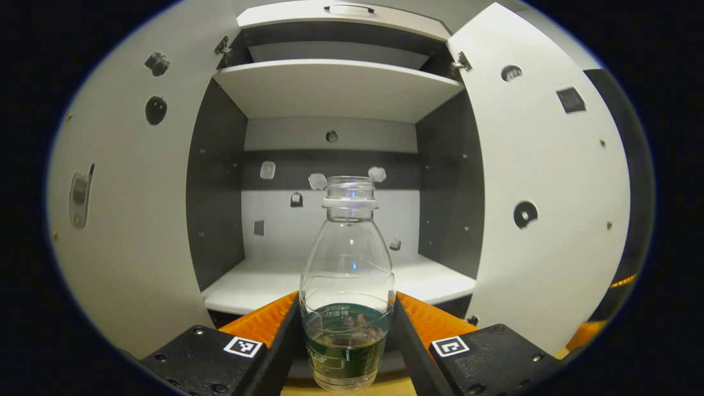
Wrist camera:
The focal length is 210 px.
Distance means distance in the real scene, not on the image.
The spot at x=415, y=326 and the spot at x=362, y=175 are 473 millimeters apart.
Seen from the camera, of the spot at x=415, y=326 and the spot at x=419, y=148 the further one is the spot at x=419, y=148.
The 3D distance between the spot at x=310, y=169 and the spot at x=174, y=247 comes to 388 millimeters.
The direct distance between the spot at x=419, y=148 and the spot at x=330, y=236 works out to 530 millimeters.
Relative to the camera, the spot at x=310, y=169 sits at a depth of 514 millimeters.
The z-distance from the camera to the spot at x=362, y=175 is 538 millimeters.
